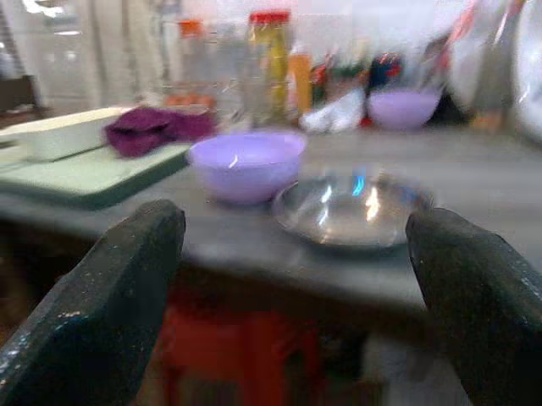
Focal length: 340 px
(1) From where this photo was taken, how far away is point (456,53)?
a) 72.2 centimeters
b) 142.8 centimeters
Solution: a)
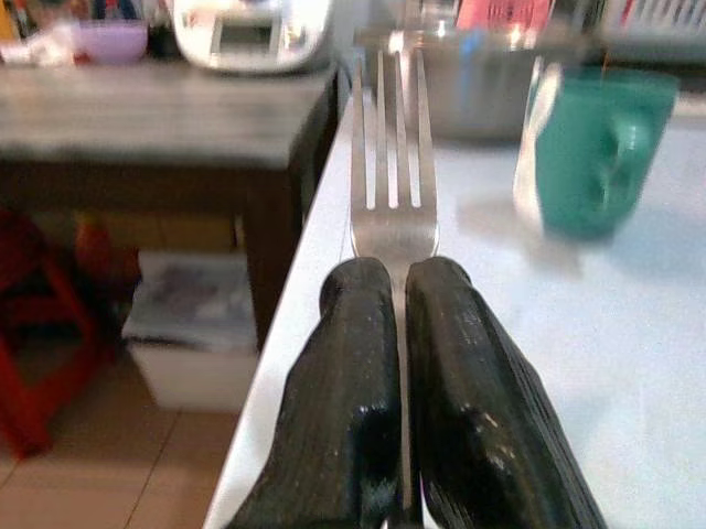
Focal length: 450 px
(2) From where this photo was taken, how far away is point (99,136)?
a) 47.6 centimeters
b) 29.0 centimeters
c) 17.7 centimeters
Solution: a)
